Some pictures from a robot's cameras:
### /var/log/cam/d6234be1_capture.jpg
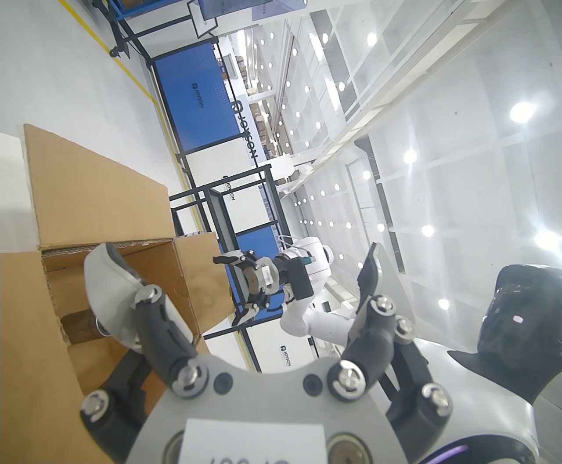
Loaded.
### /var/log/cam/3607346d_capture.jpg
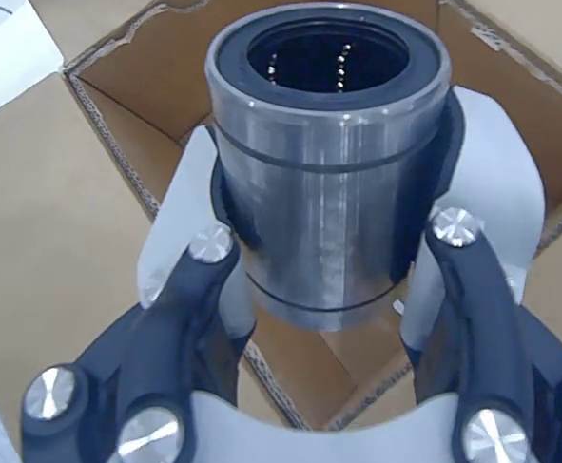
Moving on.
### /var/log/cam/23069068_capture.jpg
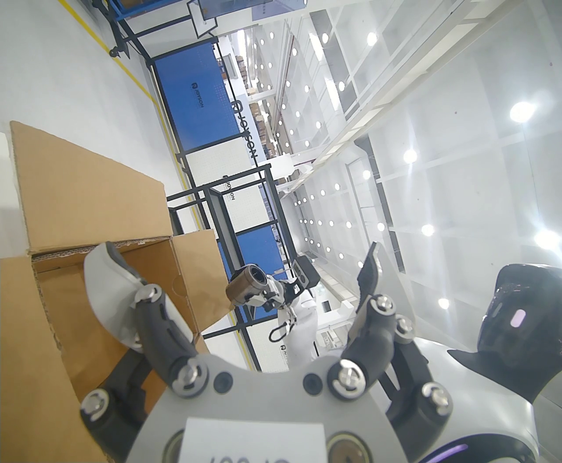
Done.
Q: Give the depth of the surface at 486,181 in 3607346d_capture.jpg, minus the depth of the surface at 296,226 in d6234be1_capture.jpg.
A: -7.11 metres
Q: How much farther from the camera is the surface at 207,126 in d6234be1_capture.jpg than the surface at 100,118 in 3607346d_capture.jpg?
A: 2.74 metres
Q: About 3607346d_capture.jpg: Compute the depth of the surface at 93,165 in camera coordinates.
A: 0.31 metres
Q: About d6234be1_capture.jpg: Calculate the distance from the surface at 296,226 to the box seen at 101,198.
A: 7.04 metres
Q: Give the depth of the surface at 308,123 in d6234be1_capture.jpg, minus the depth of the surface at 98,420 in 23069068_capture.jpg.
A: 6.16 metres
